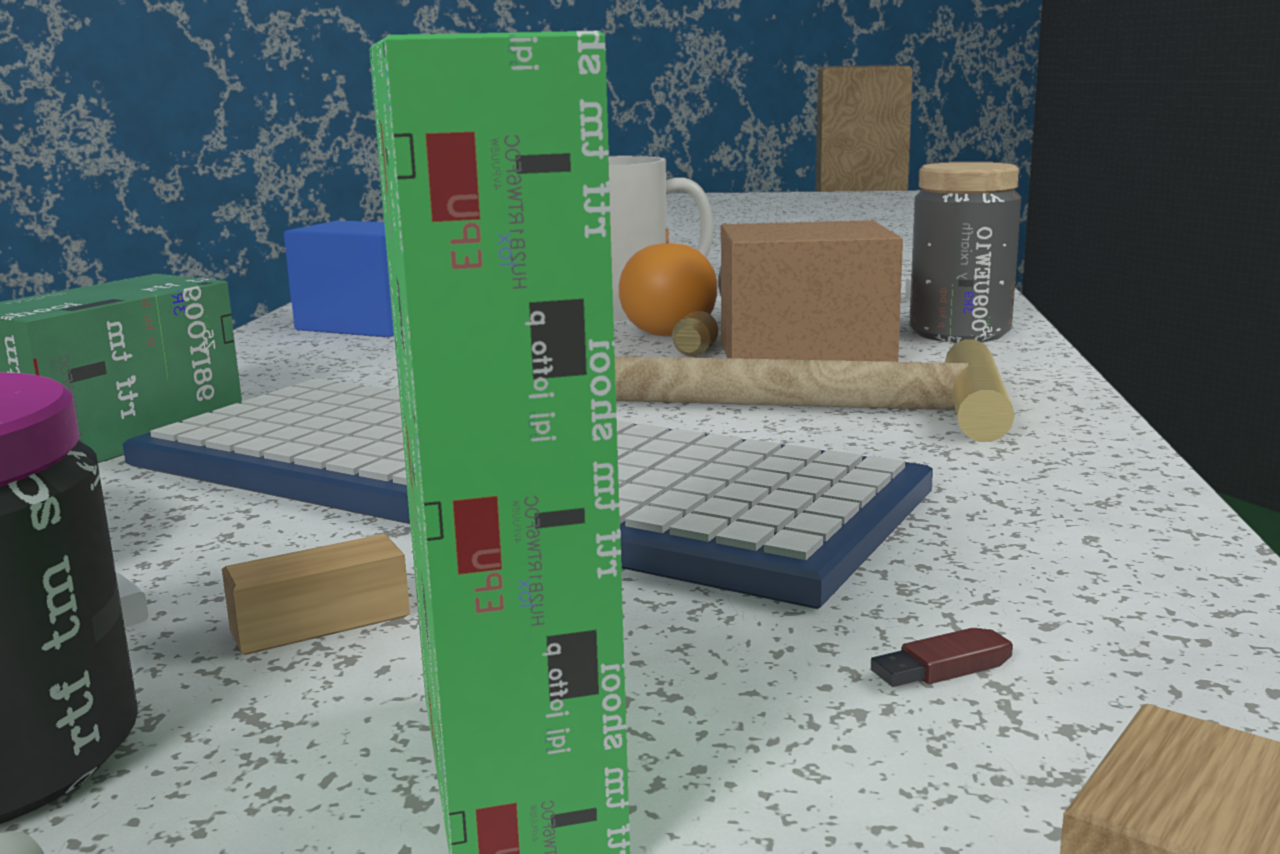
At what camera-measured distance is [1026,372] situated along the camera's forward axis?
712 millimetres

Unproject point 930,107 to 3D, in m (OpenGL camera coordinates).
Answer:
(0.802, 0.882, -3.306)

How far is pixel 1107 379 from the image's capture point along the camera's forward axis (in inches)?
133.68

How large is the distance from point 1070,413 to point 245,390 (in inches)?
18.52

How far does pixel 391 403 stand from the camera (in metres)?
0.619

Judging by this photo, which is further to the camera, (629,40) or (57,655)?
(629,40)

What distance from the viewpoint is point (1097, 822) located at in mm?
217

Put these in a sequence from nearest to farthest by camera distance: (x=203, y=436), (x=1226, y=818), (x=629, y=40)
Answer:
1. (x=1226, y=818)
2. (x=203, y=436)
3. (x=629, y=40)

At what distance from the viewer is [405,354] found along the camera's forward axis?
26.3 centimetres

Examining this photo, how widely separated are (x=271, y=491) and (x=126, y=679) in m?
0.205

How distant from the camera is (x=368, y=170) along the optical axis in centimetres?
264.0

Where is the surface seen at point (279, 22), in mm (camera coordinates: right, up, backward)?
(-747, 838, -2481)

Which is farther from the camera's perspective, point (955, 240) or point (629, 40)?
point (629, 40)

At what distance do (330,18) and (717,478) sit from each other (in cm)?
231.8

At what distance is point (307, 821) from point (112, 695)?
0.068m

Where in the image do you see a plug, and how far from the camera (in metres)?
[695, 333], 0.758 metres

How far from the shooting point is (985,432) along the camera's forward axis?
584 mm

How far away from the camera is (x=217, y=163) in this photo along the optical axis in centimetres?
249.3
